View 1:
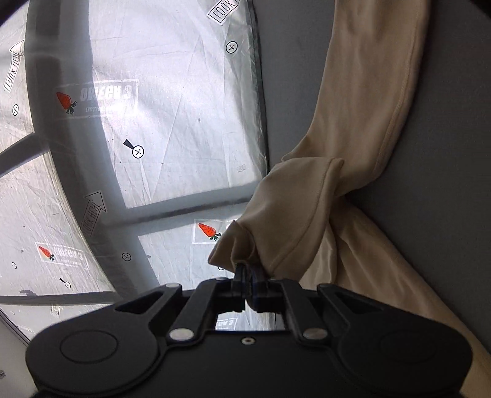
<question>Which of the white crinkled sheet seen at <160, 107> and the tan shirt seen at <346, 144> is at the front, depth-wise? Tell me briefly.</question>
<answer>The tan shirt is nearer.</answer>
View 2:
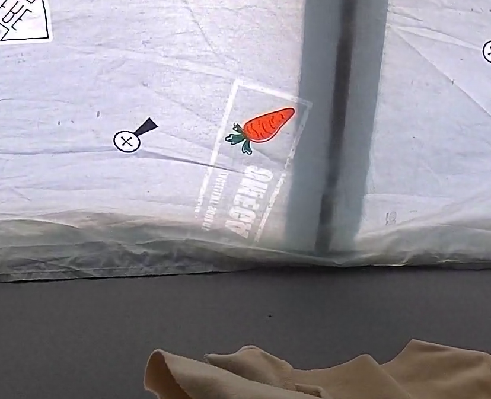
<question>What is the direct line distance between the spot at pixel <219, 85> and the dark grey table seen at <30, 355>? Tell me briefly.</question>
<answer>The distance is about 32.3 centimeters.</answer>
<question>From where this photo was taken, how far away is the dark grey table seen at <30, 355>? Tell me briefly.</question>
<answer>It's 37.1 centimeters away.</answer>
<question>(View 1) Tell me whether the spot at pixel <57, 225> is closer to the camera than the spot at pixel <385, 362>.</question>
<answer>no</answer>
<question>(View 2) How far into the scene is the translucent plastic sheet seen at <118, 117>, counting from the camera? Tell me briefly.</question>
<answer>That's 44.6 centimeters.</answer>
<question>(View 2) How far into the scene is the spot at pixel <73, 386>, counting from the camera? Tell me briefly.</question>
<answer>It's 34.1 centimeters away.</answer>
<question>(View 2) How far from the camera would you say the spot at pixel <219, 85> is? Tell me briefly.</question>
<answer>43.5 centimeters or so.</answer>
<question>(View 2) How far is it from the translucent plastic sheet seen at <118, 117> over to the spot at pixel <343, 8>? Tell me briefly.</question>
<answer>It's about 25.0 centimeters.</answer>
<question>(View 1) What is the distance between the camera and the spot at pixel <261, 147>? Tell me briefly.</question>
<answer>Roughly 50.3 centimeters from the viewpoint.</answer>
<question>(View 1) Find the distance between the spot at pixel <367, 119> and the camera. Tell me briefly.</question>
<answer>Its depth is about 15.8 centimeters.</answer>
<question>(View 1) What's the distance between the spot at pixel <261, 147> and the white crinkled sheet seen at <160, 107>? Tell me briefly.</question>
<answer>About 24.0 centimeters.</answer>
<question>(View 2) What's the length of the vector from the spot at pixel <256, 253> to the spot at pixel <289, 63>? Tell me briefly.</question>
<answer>About 21.7 centimeters, straight-line.</answer>
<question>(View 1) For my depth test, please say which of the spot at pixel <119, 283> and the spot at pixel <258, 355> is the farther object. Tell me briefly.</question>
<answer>Looks like the spot at pixel <119, 283>.</answer>
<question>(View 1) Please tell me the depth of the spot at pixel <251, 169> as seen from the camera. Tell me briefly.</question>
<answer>About 53.5 centimeters from the camera.</answer>
